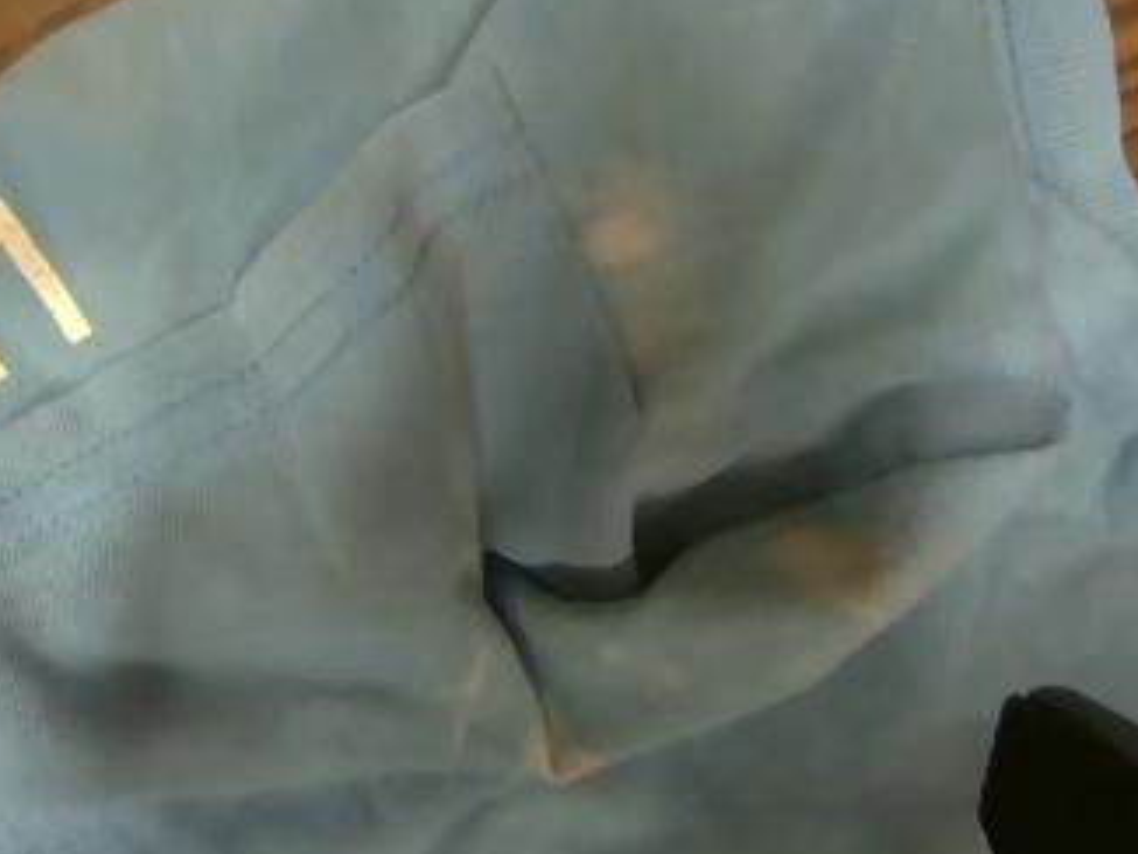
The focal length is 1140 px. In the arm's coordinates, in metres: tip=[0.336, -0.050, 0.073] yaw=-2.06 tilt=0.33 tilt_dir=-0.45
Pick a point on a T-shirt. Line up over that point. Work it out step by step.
T-shirt: pixel (463, 418)
Going straight down, the gripper lands at: (466, 537)
Gap right in the image ≈ -0.001 m
Gap up in the image ≈ 0.017 m
Image right, in the arm's axes = (cos(yaw), sin(yaw)) = (cos(-2.06), sin(-2.06)) = (-0.470, -0.883)
Image up, in the arm's axes = (-sin(yaw), cos(yaw)) = (0.883, -0.470)
Move = gap right × image right + gap up × image up = -0.001 × (-0.470, -0.883) + 0.017 × (0.883, -0.470) = (0.015, -0.007) m
Goal = tip + move = (0.336, -0.050) + (0.015, -0.007) = (0.351, -0.057) m
Distance to move = √(0.015² + (-0.007)²) = 0.017 m
Lined up to begin with (within 0.02 m)? 0.017 < 0.02, so yes
